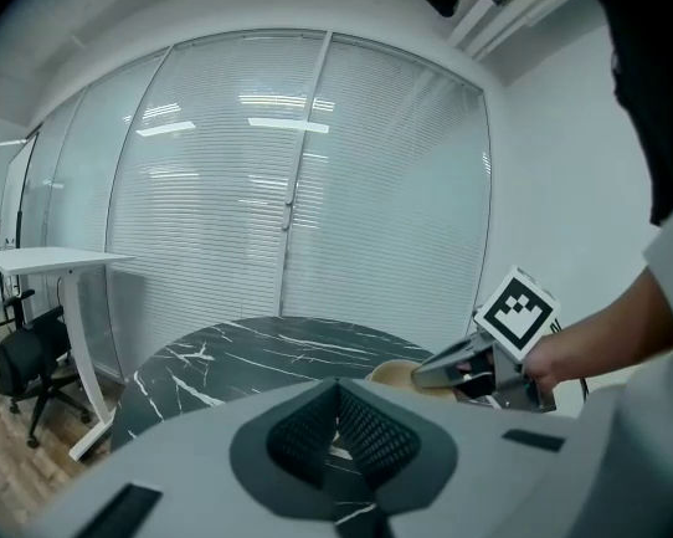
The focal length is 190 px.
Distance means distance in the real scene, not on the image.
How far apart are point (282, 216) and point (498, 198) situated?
1.176m

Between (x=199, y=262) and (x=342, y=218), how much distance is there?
68.1cm

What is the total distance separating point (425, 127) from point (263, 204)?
0.913 m

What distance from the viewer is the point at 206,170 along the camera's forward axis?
0.721m

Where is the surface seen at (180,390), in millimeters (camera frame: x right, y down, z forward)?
(-273, 208, 228)

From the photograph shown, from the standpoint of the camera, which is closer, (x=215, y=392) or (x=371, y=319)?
(x=215, y=392)

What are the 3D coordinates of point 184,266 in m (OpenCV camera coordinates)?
(-0.712, -0.023, 0.735)

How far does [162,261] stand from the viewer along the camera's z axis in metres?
0.715

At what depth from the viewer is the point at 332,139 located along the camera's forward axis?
78.2cm

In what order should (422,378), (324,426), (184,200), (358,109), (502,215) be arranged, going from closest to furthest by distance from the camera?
(324,426) → (422,378) → (184,200) → (358,109) → (502,215)

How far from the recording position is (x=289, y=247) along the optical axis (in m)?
0.795

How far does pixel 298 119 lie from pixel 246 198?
0.448 meters

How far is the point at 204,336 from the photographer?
0.439 m

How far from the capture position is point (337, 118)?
777 millimetres

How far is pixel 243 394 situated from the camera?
0.884 ft

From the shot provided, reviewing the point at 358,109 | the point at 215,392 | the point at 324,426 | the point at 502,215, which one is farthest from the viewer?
the point at 502,215

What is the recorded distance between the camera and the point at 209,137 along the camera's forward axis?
70.6 centimetres

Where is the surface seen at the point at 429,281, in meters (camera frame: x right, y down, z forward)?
(0.455, 0.057, 0.868)

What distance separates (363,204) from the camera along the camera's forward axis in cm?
81.4

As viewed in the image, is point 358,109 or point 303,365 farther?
point 358,109

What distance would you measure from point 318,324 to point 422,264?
0.566 metres

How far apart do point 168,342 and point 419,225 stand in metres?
1.409
